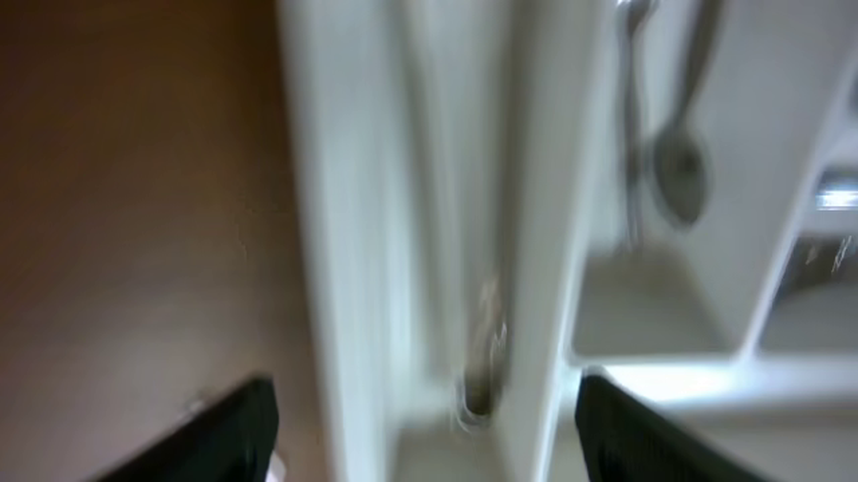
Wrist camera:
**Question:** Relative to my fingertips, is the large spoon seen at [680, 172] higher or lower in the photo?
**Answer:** higher

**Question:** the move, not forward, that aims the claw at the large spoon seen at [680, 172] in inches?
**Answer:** right 4.5 inches, then up 0.6 inches

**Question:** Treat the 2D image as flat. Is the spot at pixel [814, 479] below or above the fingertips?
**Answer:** below

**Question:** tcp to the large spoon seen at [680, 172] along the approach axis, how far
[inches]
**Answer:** 4.7 inches

